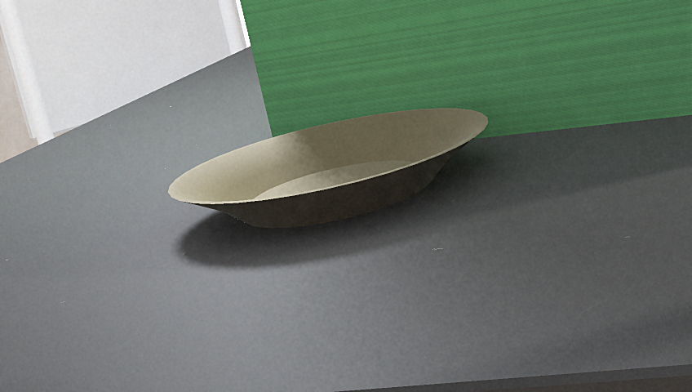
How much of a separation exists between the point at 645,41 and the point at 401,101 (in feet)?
0.424

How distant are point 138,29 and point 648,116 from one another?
1.561 meters

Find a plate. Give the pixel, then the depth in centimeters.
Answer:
(330, 166), 57.0 centimeters

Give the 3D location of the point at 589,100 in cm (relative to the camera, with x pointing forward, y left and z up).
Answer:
(55.0, -11.6, 4.6)

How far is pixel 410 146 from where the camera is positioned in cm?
55.7

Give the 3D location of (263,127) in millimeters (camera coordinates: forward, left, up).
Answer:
(757, 54, 45)

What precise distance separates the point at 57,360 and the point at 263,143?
220 mm

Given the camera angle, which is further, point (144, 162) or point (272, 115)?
point (144, 162)

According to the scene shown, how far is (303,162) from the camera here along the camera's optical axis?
0.574 meters

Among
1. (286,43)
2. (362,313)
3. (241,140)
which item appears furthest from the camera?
(241,140)

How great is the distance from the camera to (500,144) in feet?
1.825

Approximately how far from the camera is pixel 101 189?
26.49 inches

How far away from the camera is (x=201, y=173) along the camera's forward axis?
1.810 feet

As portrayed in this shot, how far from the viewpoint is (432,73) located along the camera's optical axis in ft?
1.909

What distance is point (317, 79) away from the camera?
24.12 inches

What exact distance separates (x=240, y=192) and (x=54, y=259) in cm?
9.1

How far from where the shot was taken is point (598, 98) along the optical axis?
1.796 ft
